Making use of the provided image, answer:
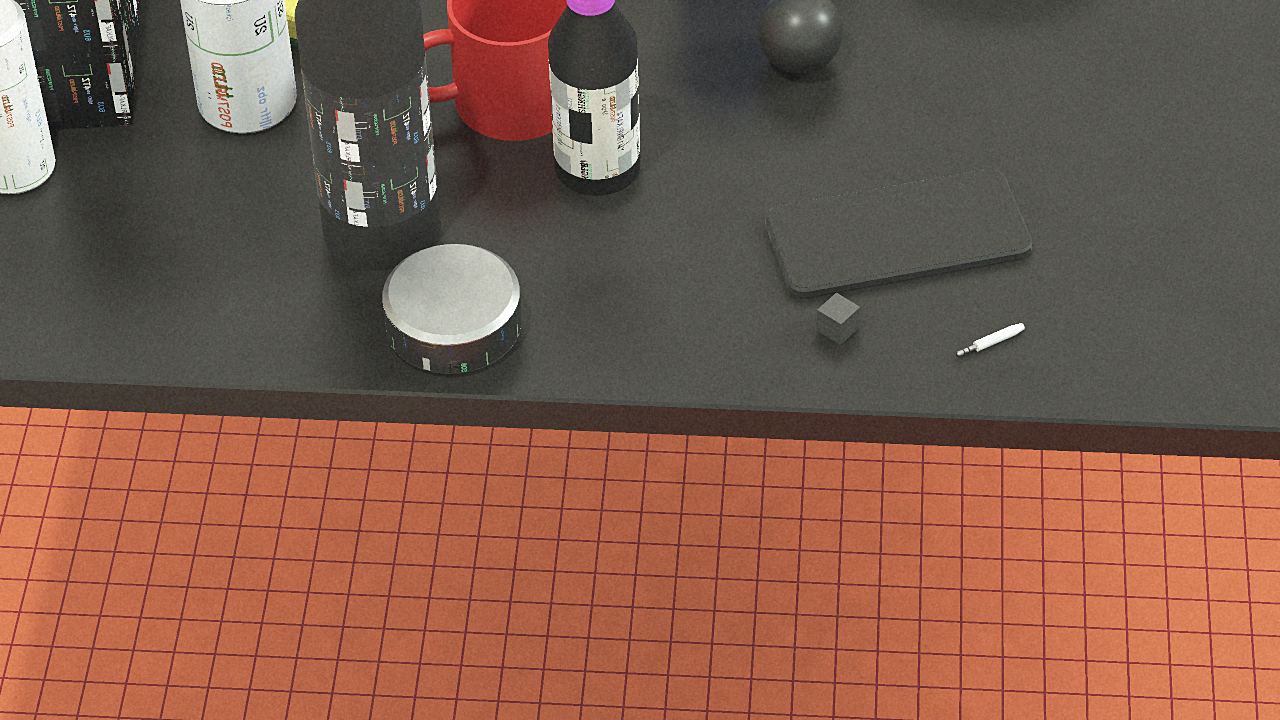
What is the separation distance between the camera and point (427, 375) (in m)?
2.03

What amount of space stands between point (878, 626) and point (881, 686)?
0.201ft

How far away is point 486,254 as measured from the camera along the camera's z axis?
2.05m

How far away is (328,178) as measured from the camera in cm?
204.1

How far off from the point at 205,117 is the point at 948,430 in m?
0.54

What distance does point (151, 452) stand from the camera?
285.9cm

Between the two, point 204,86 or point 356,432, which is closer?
point 204,86

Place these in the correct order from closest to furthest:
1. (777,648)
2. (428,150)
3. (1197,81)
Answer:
(428,150) → (1197,81) → (777,648)

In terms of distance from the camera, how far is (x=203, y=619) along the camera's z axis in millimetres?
2736

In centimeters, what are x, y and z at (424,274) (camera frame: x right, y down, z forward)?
(-13.3, -5.3, 203.7)

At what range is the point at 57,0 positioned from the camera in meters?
2.10

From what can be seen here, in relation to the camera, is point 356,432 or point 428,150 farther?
point 356,432

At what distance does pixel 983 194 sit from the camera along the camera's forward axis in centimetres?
211.1

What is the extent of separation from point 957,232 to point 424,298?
1.127 ft

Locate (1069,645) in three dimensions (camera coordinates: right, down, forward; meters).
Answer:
(0.353, 0.234, 2.700)

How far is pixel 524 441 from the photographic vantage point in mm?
2859

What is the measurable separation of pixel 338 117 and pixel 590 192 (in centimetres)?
20.6
